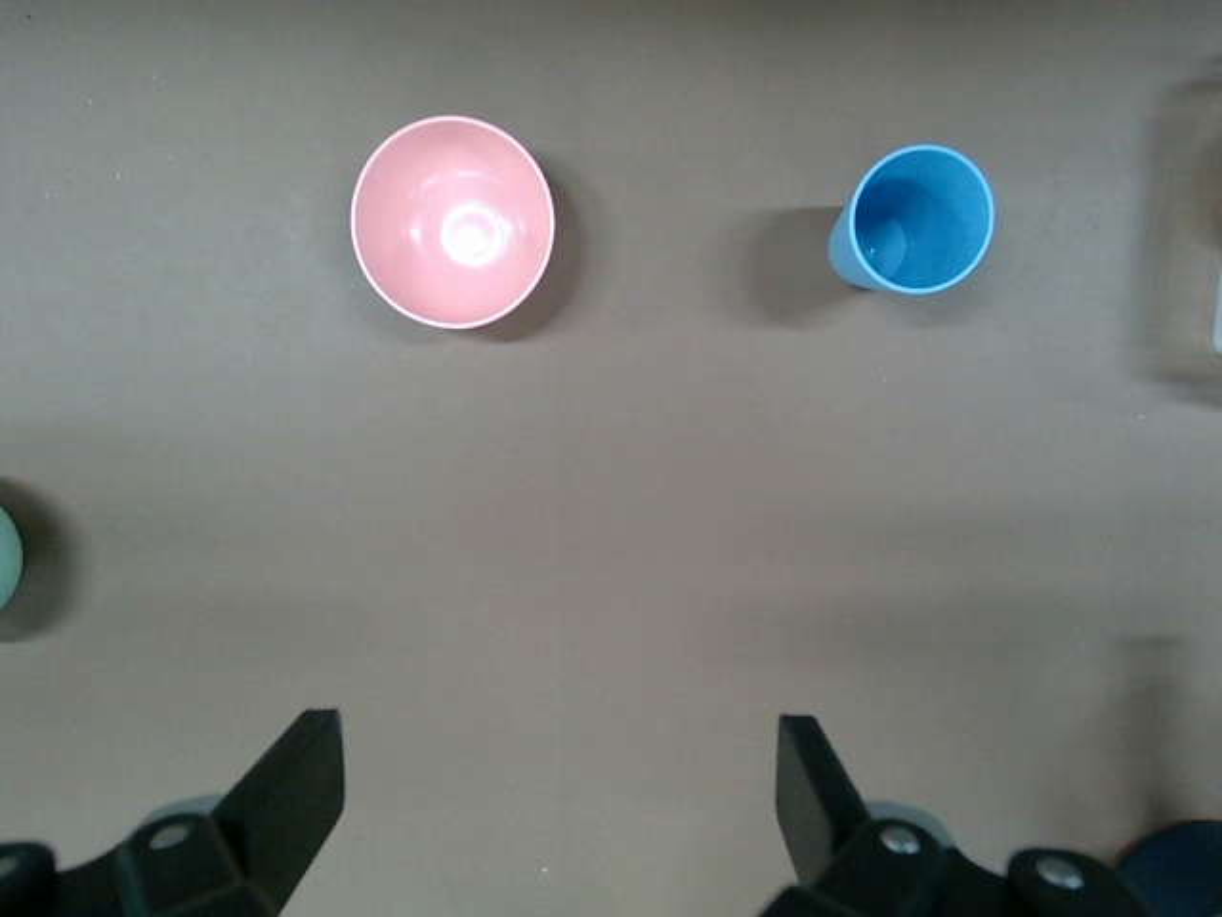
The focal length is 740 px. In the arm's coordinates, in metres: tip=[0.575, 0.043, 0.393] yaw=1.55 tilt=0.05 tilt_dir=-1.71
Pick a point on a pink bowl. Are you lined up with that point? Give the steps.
Pink bowl: pixel (451, 199)
Where the gripper would land: (622, 483)
Gap right in the picture ≈ -0.119 m
Gap up in the picture ≈ 0.206 m
Picture right, in the arm's axes = (cos(yaw), sin(yaw)) = (cos(1.55), sin(1.55)) = (0.021, 1.000)
Picture up, in the arm's axes = (-sin(yaw), cos(yaw)) = (-1.000, 0.021)
Move = gap right × picture right + gap up × picture up = -0.119 × (0.021, 1.000) + 0.206 × (-1.000, 0.021) = (-0.208, -0.115) m
Goal = tip + move = (0.575, 0.043) + (-0.208, -0.115) = (0.367, -0.072) m
Distance to move = √((-0.208)² + (-0.115)²) = 0.238 m
Lined up (within 0.02 m)? 0.238 ≥ 0.02, so no
